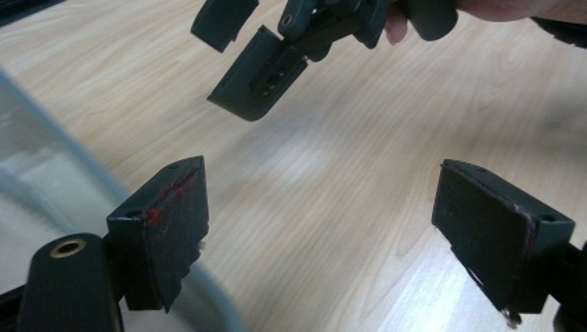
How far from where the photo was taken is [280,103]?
0.295 metres

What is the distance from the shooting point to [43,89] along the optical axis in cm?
29.0

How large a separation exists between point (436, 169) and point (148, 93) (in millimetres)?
279

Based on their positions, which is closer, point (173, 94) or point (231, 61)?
point (173, 94)

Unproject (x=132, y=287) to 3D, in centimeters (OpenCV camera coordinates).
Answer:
(-3.6, 2.7, 6.6)

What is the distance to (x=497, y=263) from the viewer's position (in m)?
0.073

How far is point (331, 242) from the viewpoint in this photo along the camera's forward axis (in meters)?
0.221

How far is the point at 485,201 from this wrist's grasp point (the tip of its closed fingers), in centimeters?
5.4

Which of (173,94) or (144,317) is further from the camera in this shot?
(173,94)

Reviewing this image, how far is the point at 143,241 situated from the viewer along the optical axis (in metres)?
0.063

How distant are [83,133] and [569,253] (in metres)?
0.320

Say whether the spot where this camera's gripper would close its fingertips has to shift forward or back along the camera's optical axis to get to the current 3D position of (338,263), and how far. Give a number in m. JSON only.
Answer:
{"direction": "forward", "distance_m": 0.100}

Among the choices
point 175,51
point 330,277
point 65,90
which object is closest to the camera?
point 330,277

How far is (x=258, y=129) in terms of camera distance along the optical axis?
276 mm

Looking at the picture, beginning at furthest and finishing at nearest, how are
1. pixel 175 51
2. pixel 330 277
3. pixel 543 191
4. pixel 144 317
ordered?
pixel 175 51
pixel 543 191
pixel 330 277
pixel 144 317

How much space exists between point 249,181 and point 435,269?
0.153 metres

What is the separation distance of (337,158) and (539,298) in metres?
0.198

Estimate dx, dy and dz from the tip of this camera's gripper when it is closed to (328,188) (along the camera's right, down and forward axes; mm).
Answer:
(19, 11, 132)

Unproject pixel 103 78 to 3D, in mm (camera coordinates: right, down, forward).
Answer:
(-193, -90, 302)

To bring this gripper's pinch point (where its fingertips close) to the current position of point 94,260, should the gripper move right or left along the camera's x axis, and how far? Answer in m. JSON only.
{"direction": "left", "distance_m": 0.048}

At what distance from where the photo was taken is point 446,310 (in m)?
0.199

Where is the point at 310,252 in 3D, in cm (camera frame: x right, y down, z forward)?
(1.2, 6.2, 21.7)

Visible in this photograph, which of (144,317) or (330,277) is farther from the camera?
(330,277)

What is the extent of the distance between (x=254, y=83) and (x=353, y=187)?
0.149 m

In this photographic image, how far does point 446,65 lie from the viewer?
0.337m

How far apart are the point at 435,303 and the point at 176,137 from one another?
241 millimetres

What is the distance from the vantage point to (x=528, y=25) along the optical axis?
38.6cm
